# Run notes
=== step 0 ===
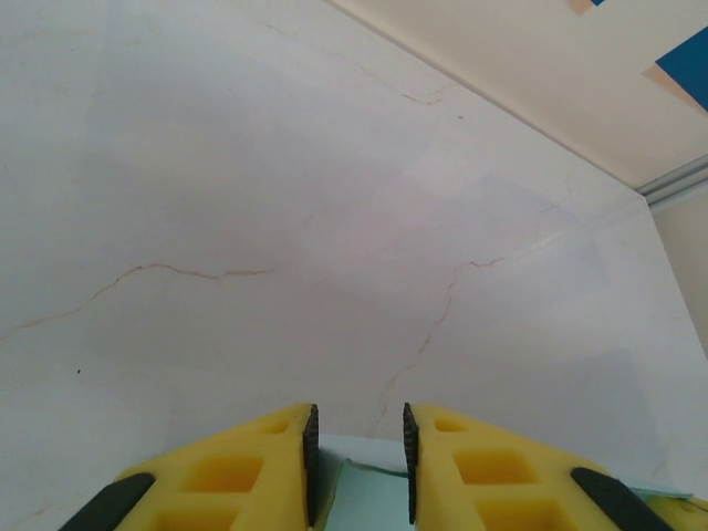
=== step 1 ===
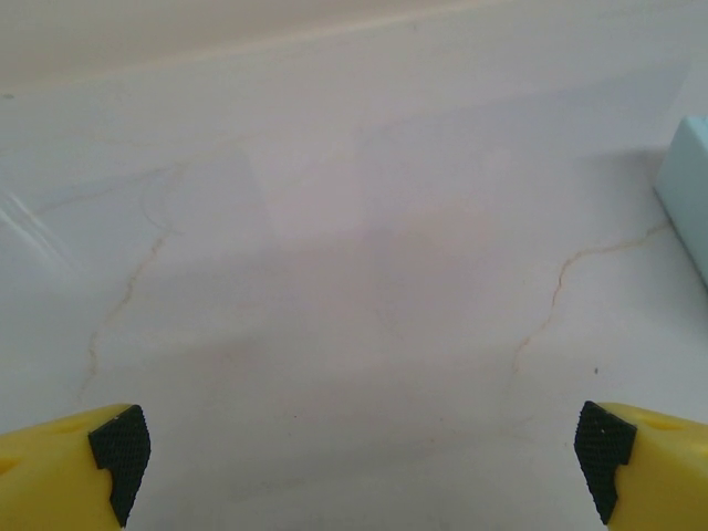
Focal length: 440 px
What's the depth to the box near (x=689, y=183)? Judging by eye, the box near (x=689, y=183) is 194 mm from the camera.
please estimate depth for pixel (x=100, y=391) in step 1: The distance from the camera to pixel (x=100, y=391) in step 1 is 184 mm.
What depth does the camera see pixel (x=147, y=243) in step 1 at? The z-distance from the camera to pixel (x=147, y=243) in step 1 is 240 mm.
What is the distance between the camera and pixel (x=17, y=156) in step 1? Measured from the camera, pixel (x=17, y=156) in step 1 is 315 mm away.
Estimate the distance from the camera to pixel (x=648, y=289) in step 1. In camera coordinates, pixel (x=648, y=289) in step 1 has a depth of 185 mm.
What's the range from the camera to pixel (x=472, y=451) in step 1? Pixel (x=472, y=451) in step 1 is at a depth of 152 mm.
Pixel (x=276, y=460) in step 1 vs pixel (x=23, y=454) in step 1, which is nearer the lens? Depth-wise, of pixel (x=276, y=460) in step 1 and pixel (x=23, y=454) in step 1, the nearer is pixel (x=23, y=454) in step 1.
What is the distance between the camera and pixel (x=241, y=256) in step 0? Seen from the camera, pixel (x=241, y=256) in step 0 lies at a depth of 246 mm.
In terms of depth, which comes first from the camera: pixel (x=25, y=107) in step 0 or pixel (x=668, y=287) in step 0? Of pixel (x=25, y=107) in step 0 and pixel (x=668, y=287) in step 0, nearest the camera position is pixel (x=25, y=107) in step 0.
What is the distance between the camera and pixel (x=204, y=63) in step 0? The image puts pixel (x=204, y=63) in step 0 at a depth of 286 mm.
